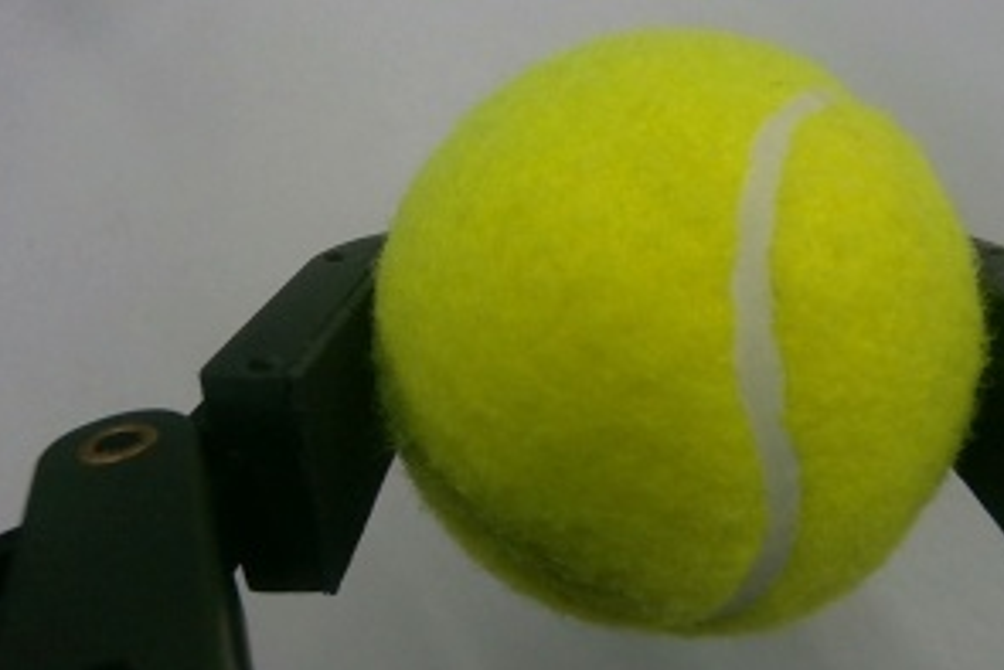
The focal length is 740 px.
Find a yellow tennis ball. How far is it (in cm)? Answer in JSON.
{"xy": [678, 304], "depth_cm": 6.2}
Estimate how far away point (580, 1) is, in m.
0.210
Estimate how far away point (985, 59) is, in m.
0.195
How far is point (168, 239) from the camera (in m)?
0.193
